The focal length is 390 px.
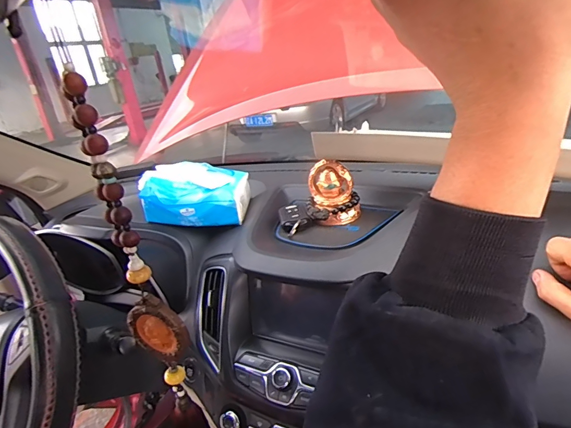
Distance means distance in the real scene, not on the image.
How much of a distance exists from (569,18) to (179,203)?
0.53m

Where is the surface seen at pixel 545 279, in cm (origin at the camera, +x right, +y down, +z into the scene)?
(27.9, 7.1, 40.5)

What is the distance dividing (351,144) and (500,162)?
357 mm

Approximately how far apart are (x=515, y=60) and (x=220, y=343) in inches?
19.78

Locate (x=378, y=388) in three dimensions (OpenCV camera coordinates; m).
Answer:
(0.049, 0.093, 0.198)

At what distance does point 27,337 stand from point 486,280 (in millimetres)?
516

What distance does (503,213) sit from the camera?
0.17 metres

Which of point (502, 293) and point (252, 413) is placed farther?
point (252, 413)

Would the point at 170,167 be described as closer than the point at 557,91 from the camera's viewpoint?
No

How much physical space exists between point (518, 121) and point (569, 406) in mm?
361

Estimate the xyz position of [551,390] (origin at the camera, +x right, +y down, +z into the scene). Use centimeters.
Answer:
(27.3, 18.2, 37.8)

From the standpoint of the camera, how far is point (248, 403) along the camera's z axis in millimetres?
526

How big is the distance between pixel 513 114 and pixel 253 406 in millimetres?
491

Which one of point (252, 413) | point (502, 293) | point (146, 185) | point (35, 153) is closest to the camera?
point (502, 293)

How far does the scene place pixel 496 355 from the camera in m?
0.17

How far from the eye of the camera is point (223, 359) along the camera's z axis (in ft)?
1.79

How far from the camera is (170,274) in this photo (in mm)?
612

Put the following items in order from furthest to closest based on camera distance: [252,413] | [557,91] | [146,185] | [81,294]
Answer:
[81,294], [146,185], [252,413], [557,91]

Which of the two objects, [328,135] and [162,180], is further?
[162,180]

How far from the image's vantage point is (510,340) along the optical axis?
0.572ft

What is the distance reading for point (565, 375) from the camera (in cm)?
37.8

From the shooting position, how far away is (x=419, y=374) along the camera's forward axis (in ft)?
0.63

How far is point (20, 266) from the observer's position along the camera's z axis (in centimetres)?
46.1
